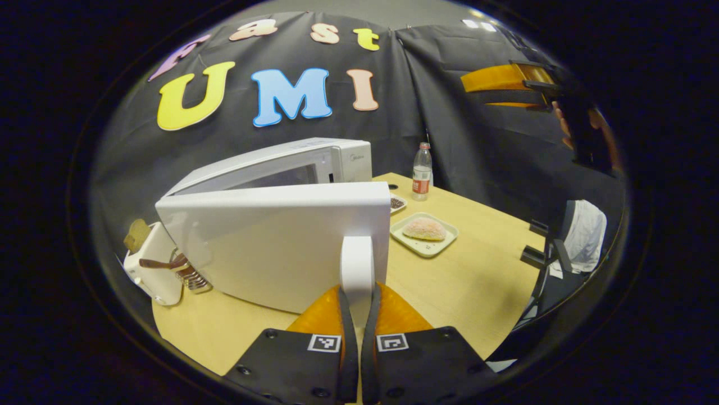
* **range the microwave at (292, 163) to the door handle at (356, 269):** 10.9 inches
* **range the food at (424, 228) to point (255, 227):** 15.9 inches
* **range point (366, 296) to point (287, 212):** 3.7 inches
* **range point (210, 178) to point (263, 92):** 22.7 inches
